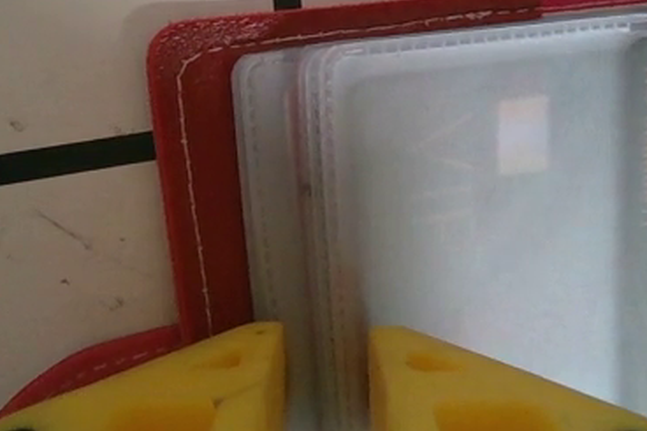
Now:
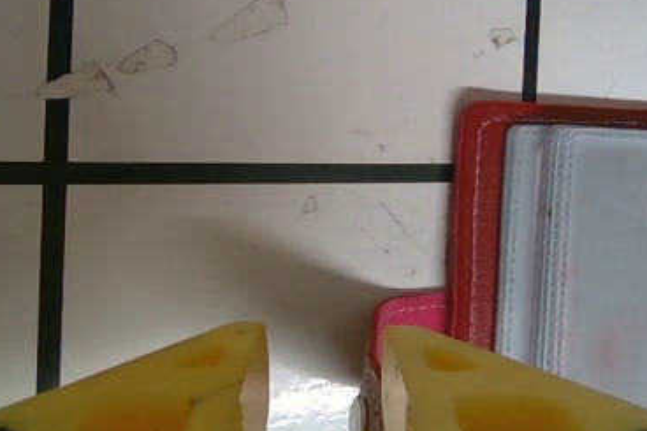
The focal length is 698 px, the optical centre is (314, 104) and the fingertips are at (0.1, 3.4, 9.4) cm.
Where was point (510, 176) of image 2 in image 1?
[244, 140]
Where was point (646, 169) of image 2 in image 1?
[482, 93]
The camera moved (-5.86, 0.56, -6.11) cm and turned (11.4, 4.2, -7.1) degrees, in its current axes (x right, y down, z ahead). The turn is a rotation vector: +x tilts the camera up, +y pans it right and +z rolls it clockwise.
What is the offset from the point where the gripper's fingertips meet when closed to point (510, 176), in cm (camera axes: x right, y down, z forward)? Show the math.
Same point in image 1: (244, 140)
Lens distortion: small
Corrected for the turn = (244, 140) rotated by (-11.4, -4.2, 7.1) degrees = (176, 271)
Parallax in x = 176 - 510 = -334 px
Pixels from centre = 176 - 314 = -138 px
Depth = (focal length * move right - pixels from centre * move ahead) / parallax = (698 * (-5.86) - (-138) * (-6.11)) / (-334) = (-4090.28 - 843.18) / (-334) = -4933.46 / (-334) = 14.8 cm
Right of the camera = (x - centre x) * depth / focal length = (510 - 314) * 14.8 / 698 = 4.2 cm
Down from the camera = (y - centre y) * depth / focal length = (176 - 104) * 14.8 / 698 = 1.5 cm
Offset = (right, down, depth) - fingertips = (4.2, 1.5, 14.8) - (0.1, 3.4, 9.4) = (4.1, -1.9, 5.4) cm
Between the fingers? no
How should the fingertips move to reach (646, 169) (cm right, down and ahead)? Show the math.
Same point in image 1: (482, 93)
Lens distortion: small
Corrected for the turn = (482, 93) rotated by (-11.4, -4.2, 7.1) degrees = (423, 250)
Parallax in x = 423 - 646 = -223 px
Pixels from centre = 423 - 314 = 109 px
Depth = (focal length * move right - pixels from centre * move ahead) / parallax = (698 * (-5.86) - 109 * (-6.11)) / (-223) = (-4090.28 - (-665.99)) / (-223) = -3424.29 / (-223) = 15.4 cm
Right of the camera = (x - centre x) * depth / focal length = (646 - 314) * 15.4 / 698 = 7.3 cm
Down from the camera = (y - centre y) * depth / focal length = (169 - 104) * 15.4 / 698 = 1.4 cm
Offset = (right, down, depth) - fingertips = (7.3, 1.4, 15.4) - (0.1, 3.4, 9.4) = (7.2, -2.0, 6.0) cm
Between the fingers? no
